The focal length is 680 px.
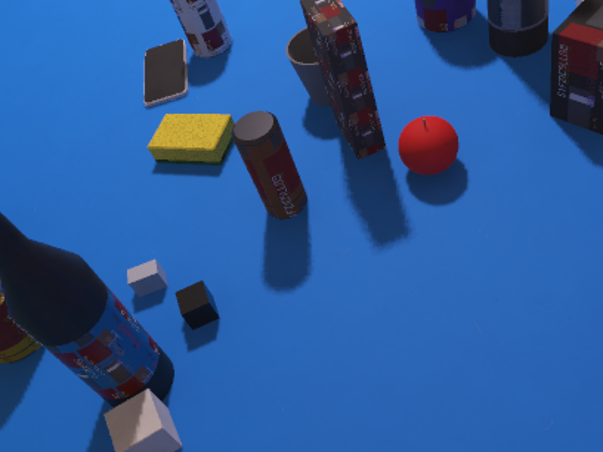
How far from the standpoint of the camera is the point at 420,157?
76.2cm

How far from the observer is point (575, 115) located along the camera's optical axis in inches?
30.75

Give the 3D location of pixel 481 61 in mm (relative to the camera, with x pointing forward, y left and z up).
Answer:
(905, -241, 220)

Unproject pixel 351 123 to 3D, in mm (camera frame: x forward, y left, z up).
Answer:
(803, -59, 122)

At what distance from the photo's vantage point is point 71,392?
2.443ft

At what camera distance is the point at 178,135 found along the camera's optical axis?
3.030 ft

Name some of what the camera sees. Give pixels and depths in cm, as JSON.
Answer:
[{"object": "can", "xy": [269, 164], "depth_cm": 74.5}, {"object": "box", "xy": [345, 71], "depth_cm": 74.8}, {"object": "bottle", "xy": [65, 306], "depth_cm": 56.7}]

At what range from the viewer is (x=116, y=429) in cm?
64.5

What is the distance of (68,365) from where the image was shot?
0.627 metres

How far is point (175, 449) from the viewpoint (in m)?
0.665

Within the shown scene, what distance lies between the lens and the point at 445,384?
0.637 meters
